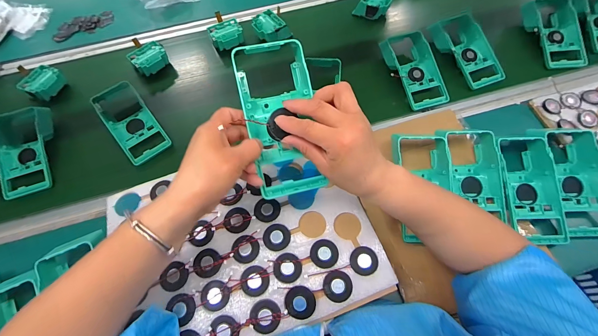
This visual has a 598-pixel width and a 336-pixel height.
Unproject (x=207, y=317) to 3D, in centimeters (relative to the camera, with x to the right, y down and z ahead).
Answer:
(-10.4, 17.0, 31.4)

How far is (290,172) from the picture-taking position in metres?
0.40

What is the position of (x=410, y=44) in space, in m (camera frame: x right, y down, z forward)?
(0.259, -0.288, 0.643)

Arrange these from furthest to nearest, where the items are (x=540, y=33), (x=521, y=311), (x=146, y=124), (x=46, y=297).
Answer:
1. (x=540, y=33)
2. (x=146, y=124)
3. (x=521, y=311)
4. (x=46, y=297)

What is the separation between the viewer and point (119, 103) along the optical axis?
1.998 ft

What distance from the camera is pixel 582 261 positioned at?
0.51 metres

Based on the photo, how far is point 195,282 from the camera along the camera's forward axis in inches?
13.04

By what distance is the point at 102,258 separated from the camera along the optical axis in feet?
0.75

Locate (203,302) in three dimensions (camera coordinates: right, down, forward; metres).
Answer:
(-0.111, 0.156, 0.321)

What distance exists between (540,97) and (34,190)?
1.01m

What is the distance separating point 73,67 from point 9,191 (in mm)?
312

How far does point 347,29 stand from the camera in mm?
748

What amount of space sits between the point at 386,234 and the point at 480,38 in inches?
20.07

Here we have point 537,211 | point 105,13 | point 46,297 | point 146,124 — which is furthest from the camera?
point 105,13

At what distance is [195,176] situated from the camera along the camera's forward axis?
0.24 meters

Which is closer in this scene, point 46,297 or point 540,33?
point 46,297

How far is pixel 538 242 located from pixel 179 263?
1.734 ft

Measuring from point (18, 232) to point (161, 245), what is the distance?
46.1cm

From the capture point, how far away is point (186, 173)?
24.3cm

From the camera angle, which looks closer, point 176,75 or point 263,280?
point 263,280

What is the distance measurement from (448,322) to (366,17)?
69.0cm

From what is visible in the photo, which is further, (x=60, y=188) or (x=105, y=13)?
(x=105, y=13)

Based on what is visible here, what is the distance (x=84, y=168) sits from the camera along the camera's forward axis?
2.043 feet
